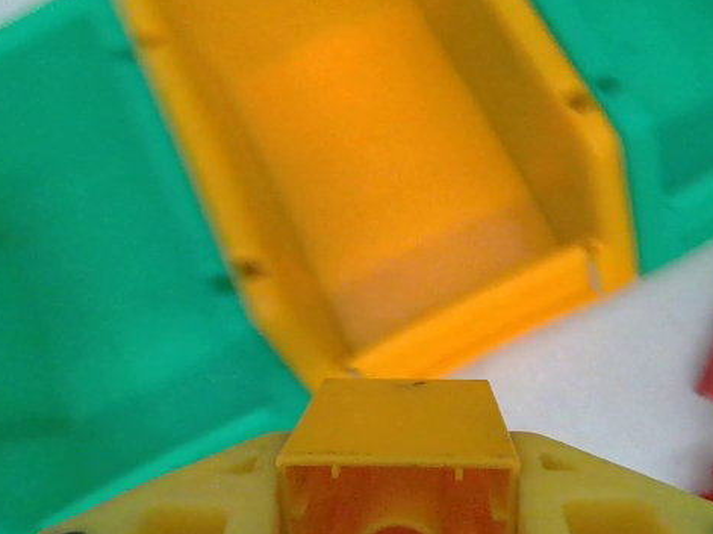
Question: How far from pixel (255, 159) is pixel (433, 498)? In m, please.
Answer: 0.205 metres

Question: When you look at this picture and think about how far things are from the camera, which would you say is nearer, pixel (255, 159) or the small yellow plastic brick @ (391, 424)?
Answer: the small yellow plastic brick @ (391, 424)

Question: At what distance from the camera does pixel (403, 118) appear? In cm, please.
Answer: 26.2 centimetres

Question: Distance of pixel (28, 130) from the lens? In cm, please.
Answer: 25.3 centimetres

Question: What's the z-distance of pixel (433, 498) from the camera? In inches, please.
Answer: 2.8 inches

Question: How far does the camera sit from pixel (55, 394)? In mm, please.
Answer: 261 millimetres

